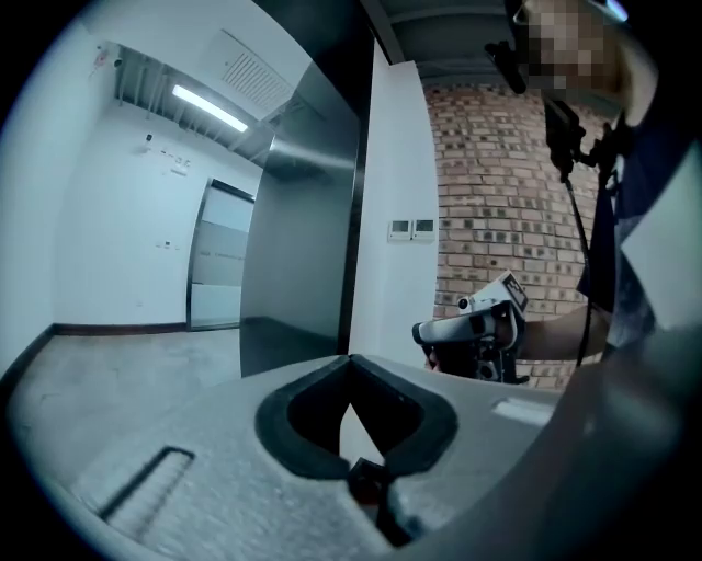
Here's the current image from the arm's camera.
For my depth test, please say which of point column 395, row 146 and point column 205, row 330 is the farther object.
Point column 205, row 330
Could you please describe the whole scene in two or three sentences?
A fisheye view shows an indoor space with white walls, a grey floor and a tall, dark, shiny panel near the middle. On the right, a person whose face is blurred holds a handheld device in front of a brick wall. A grey gripper-like part with a dark-edged opening fills the bottom of the view.
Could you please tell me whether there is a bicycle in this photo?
No, there isn't.
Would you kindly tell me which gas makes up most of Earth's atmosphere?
Nitrogen
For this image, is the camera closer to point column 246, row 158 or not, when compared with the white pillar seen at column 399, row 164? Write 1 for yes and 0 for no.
0
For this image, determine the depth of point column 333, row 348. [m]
Approximately 0.34 m
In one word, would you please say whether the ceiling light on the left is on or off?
On
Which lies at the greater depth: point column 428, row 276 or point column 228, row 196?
Point column 228, row 196
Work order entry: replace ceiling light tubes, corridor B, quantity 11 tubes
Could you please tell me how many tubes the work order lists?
11 tubes
